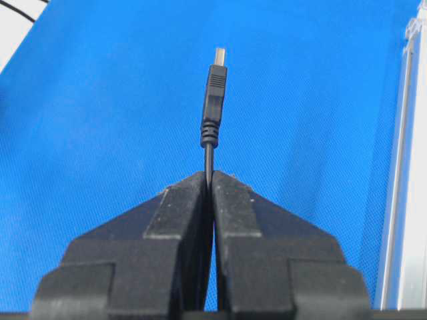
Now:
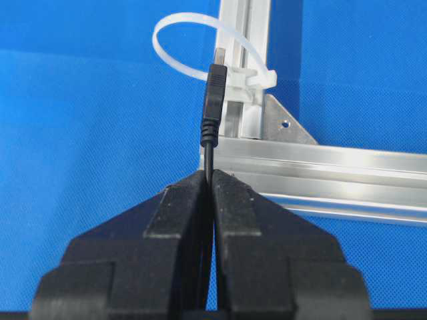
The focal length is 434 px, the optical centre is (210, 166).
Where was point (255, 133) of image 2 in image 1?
out of view
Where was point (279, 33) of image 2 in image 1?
out of view
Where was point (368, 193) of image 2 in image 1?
out of view
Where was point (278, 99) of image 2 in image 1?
out of view
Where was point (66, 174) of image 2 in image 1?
out of view
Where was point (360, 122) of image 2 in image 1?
out of view
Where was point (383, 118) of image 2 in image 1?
out of view
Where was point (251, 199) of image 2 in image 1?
on the gripper
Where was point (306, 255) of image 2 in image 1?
on the gripper
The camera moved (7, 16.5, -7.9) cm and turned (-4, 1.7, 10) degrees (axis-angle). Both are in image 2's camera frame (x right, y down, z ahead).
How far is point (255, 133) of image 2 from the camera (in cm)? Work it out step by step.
Same point in image 1: out of view, so can't triangulate
Depth ≈ 22.4 cm
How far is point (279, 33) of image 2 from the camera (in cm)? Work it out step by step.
Same point in image 1: out of view, so can't triangulate
Depth ≈ 28.3 cm
